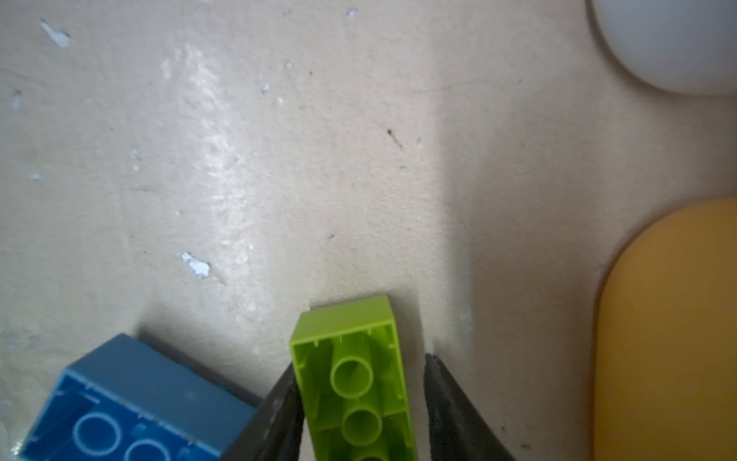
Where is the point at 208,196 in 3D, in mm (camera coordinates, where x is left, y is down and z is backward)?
(56, -11, -92)

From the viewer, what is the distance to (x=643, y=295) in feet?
0.275

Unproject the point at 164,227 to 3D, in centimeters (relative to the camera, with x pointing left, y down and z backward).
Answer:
(7.2, -0.1, -9.3)

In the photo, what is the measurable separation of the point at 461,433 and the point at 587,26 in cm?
12.5

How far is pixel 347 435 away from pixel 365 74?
108mm

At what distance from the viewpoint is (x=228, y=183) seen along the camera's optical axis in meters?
0.092

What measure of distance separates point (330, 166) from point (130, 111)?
0.068 metres

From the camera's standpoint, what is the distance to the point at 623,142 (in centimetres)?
9.6

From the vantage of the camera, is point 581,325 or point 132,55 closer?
point 132,55

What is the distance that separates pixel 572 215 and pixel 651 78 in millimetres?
45

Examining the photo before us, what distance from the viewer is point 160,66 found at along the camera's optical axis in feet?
0.279

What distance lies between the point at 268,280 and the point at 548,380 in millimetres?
119

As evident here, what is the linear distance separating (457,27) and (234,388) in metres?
0.148

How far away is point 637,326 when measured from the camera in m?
0.084

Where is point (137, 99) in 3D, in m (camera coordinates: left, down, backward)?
(0.077, -0.041, -0.086)

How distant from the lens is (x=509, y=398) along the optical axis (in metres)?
0.111

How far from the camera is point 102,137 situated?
8.7cm

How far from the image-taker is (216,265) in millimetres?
96

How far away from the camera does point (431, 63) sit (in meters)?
0.090
